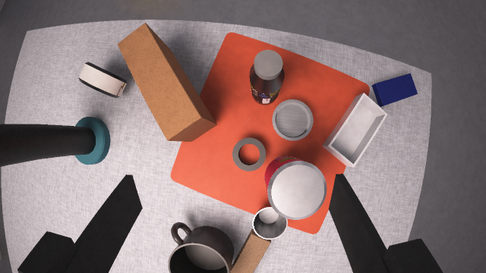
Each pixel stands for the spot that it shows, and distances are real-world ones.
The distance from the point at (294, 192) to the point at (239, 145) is 5 inches.
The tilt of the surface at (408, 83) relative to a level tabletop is 0 degrees.
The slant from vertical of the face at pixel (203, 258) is 90 degrees.
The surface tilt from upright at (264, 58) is 90 degrees.
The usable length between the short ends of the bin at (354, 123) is 4 inches.
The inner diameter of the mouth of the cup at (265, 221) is 2 inches.
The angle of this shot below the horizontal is 86 degrees.
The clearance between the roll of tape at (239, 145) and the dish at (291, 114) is 1 inch.
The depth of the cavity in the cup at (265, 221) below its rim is 2 inches.
